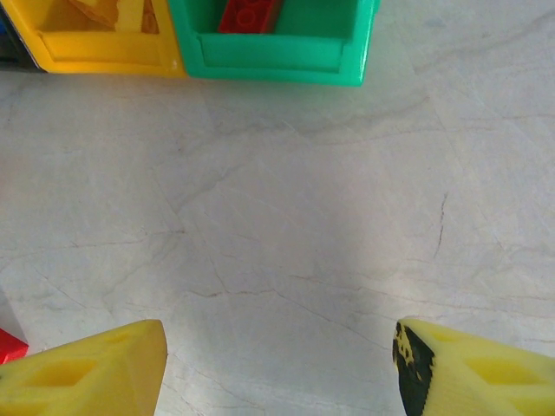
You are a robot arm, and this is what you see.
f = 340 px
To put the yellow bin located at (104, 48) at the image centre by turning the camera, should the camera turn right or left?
left
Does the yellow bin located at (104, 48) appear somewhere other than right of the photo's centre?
yes
